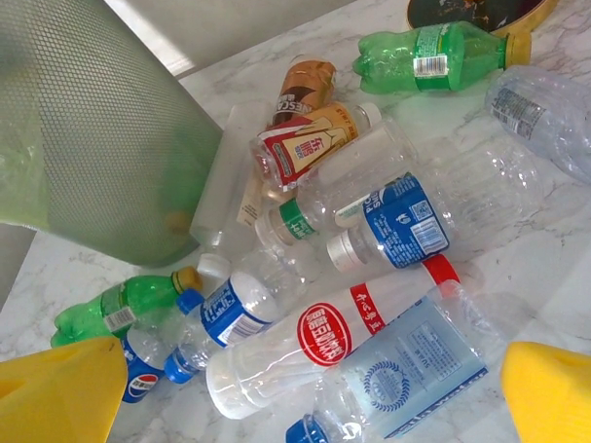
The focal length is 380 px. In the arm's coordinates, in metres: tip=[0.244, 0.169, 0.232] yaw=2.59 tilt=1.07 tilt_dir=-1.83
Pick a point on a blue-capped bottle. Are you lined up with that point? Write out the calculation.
Blue-capped bottle: at (407, 372)
Where the gripper would land if it went straight down: (470, 421)
Offset right in the picture ~ -0.022 m
Offset up in the picture ~ 0.024 m
Picture right, in the arm's axes = (cos(yaw), sin(yaw)) = (cos(2.59), sin(2.59)) = (-0.852, 0.524)
Picture up, in the arm's axes = (-sin(yaw), cos(yaw)) = (-0.524, -0.852)
Move = offset right * picture right + offset up * picture up = -0.022 * (-0.852, 0.524) + 0.024 * (-0.524, -0.852) = (0.006, -0.032) m
Goal = tip + move = (0.244, 0.169) + (0.006, -0.032) = (0.250, 0.137) m
Length of the move = sqrt(0.006**2 + (-0.032)**2) = 0.033 m
Lined up (within 0.02 m)? 0.033 >= 0.02, so no
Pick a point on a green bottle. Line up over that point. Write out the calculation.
Green bottle: at (115, 309)
Where the gripper would land if it went straight down: (470, 421)
Offset right in the picture ~ -0.315 m
Offset up in the picture ~ 0.107 m
Picture right, in the arm's axes = (cos(yaw), sin(yaw)) = (cos(2.59), sin(2.59)) = (-0.852, 0.524)
Picture up, in the arm's axes = (-sin(yaw), cos(yaw)) = (-0.524, -0.852)
Move = offset right * picture right + offset up * picture up = -0.315 * (-0.852, 0.524) + 0.107 * (-0.524, -0.852) = (0.212, -0.256) m
Goal = tip + move = (0.244, 0.169) + (0.212, -0.256) = (0.456, -0.087) m
Length of the move = sqrt(0.212**2 + (-0.256)**2) = 0.332 m
Lined up before moving (within 0.02 m)? 0.332 >= 0.02, so no
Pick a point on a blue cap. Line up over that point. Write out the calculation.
Blue cap: at (189, 299)
Where the gripper would land if it went straight down: (470, 421)
Offset right in the picture ~ -0.237 m
Offset up in the picture ~ 0.112 m
Picture right, in the arm's axes = (cos(yaw), sin(yaw)) = (cos(2.59), sin(2.59)) = (-0.852, 0.524)
Picture up, in the arm's axes = (-sin(yaw), cos(yaw)) = (-0.524, -0.852)
Move = offset right * picture right + offset up * picture up = -0.237 * (-0.852, 0.524) + 0.112 * (-0.524, -0.852) = (0.143, -0.220) m
Goal = tip + move = (0.244, 0.169) + (0.143, -0.220) = (0.387, -0.051) m
Length of the move = sqrt(0.143**2 + (-0.220)**2) = 0.262 m
Lined up before moving (within 0.02 m)? 0.262 >= 0.02, so no
